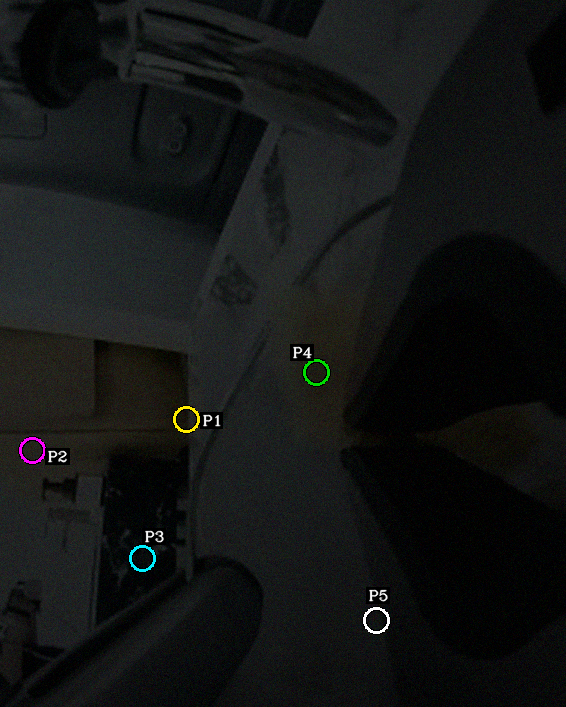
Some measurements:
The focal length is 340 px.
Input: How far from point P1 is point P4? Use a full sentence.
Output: The actual distance between point P4 and point P1 is close to 647 mm.
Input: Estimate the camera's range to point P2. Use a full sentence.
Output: The distance from the camera to point P2 is 550 mm.
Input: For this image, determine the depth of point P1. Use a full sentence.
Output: Looking through the camera, point P1 is about 720 mm away.
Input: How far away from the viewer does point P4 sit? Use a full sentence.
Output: The picture puts point P4 at a depth of 129 mm.
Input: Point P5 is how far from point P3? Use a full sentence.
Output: Measured point to point, point P3 and point P5 are 503 mm apart.
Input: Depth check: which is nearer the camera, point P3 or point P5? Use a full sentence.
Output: In the depth comparison of point P3 and point P5, the closer one is point P5.
